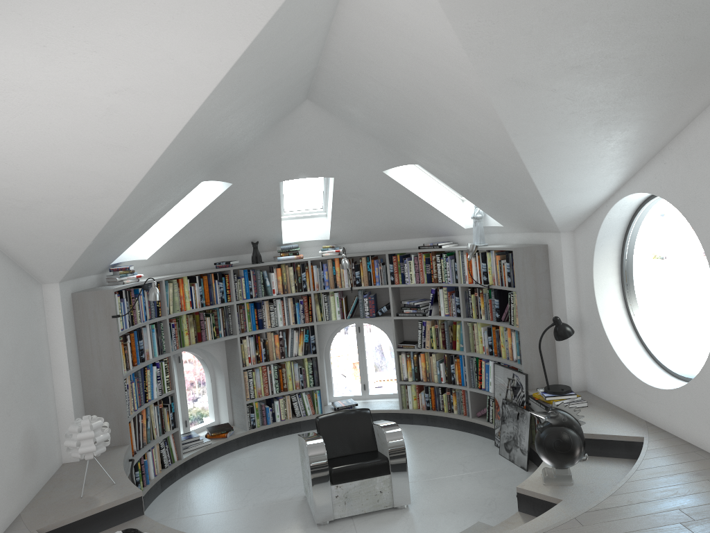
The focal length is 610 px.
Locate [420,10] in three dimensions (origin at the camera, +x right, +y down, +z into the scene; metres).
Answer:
(0.30, -1.07, 2.77)

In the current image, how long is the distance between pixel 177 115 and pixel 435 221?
4207 millimetres

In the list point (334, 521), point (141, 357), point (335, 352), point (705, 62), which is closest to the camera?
point (705, 62)

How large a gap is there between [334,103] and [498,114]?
6.29 ft

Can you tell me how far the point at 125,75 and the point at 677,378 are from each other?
442cm

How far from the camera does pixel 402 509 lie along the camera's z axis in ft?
16.9

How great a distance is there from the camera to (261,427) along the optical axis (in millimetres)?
7113

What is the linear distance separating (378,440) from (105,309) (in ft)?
8.67

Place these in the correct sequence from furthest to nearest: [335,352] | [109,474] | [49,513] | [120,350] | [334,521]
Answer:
[335,352] > [120,350] > [334,521] > [109,474] > [49,513]

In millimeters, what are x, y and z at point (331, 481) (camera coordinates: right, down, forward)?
(-197, 1929, 5072)

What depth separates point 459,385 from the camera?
688 cm

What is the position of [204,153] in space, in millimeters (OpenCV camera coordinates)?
(-1053, -666, 4312)

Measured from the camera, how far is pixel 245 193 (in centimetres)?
631

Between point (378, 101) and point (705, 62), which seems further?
point (378, 101)

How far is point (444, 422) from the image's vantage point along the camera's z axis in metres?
7.01

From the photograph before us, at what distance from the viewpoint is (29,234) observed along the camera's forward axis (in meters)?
4.10

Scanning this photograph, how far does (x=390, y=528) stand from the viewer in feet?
16.0

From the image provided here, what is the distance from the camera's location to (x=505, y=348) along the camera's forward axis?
6.30 meters

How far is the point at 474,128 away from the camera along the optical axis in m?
3.98

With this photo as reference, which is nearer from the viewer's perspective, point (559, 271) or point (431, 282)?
point (559, 271)

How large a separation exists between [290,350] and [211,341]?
100 cm

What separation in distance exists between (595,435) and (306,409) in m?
3.68

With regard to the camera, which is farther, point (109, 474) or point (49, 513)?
point (109, 474)
